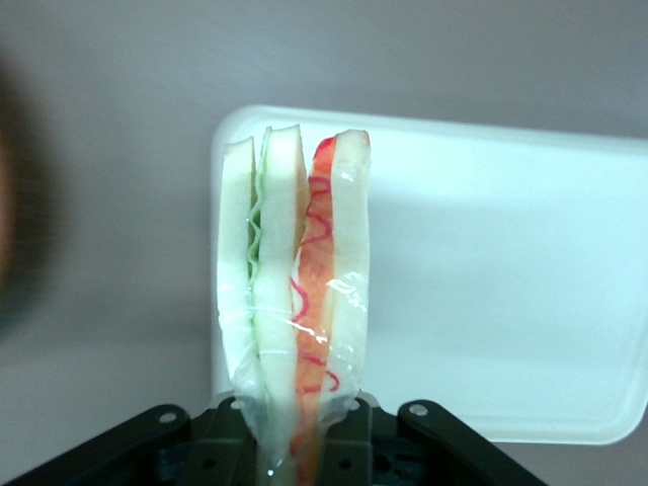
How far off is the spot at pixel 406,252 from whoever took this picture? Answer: 30.2 centimetres
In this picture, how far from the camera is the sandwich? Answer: 10.9 centimetres
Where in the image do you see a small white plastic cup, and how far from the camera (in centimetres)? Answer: not in this picture
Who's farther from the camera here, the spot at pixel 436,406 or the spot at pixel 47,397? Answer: the spot at pixel 47,397
